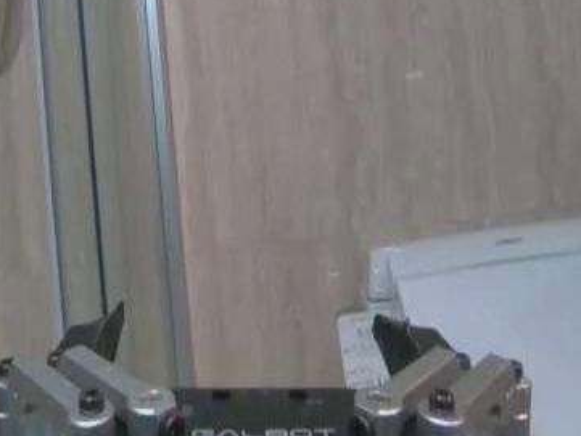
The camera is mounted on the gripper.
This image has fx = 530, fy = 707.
Question: How far does the point at (164, 81) lie from the point of view of this shot? Measure in millimeters. Leave out the unit.
Answer: 1075

Question: Please give distance of the point at (174, 105) from the point at (473, 15). Measure in millimeters. Leave out the unit.
Answer: 624

Question: What is the depth value of the point at (137, 263)? Measure in millimeters. Leave out the unit.
Answer: 992

Question: Report the point-to-point distance between the point at (124, 79) and the point at (211, 316). Measure in millimeters. Leave out the unit.
Answer: 396

Question: What's the z-distance of the point at (211, 316) from the camera? Measure in millimeters. Leave out the unit.
Answer: 1071

Question: What's the z-distance of the point at (174, 105) from the camera? Measure in millimeters. Leave out the unit.
Answer: 1083

Question: Please report the distance between the lens and the point at (321, 171). Measure in millimeters. Leave out the unit.
Answer: 1077

Question: Report the depth value at the point at (473, 15). Measure in millimeters. Leave out the unit.
Answer: 1069

